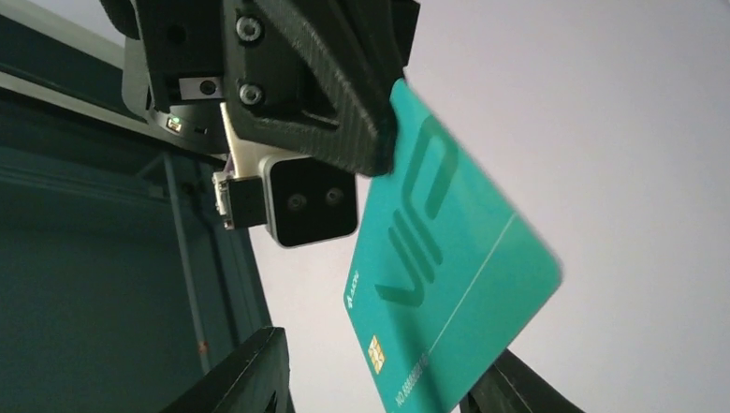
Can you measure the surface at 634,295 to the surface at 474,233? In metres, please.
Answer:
0.63
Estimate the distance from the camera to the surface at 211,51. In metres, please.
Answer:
0.14
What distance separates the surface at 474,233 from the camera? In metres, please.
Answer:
0.07
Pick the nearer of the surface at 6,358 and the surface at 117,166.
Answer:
surface at 6,358
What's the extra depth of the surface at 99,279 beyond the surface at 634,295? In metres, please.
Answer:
1.24
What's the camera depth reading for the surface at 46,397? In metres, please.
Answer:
1.45
